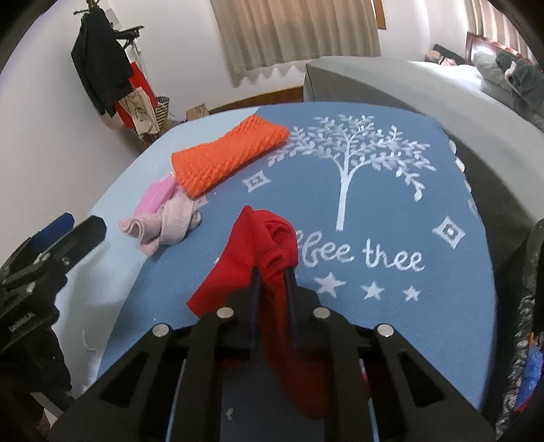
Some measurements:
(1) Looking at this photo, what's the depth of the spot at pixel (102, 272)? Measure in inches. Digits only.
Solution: 7.0
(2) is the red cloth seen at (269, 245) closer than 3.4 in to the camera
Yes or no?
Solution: no
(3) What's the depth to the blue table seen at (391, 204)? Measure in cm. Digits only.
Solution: 15.4
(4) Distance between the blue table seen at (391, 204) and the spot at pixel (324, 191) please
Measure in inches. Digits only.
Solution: 2.4
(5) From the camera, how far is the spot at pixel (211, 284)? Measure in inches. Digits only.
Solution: 5.1
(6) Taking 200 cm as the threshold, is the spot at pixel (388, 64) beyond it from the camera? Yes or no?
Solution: no
